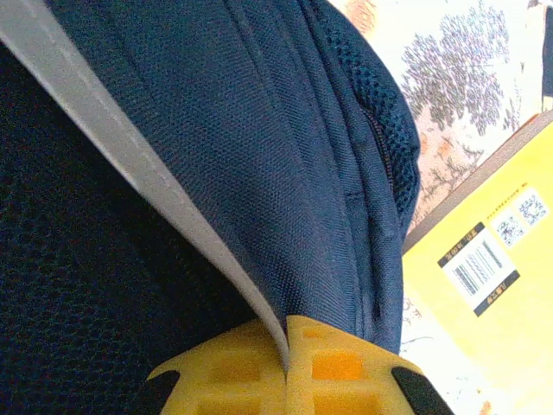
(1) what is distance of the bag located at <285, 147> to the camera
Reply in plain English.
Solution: The bag located at <285, 147> appears at a camera distance of 10.2 cm.
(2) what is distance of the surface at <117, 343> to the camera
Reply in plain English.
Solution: The surface at <117, 343> appears at a camera distance of 8.0 cm.
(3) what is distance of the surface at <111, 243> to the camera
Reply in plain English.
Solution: The surface at <111, 243> appears at a camera distance of 7.9 cm.
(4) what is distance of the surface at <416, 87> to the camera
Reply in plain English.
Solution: The surface at <416, 87> appears at a camera distance of 23.5 cm.
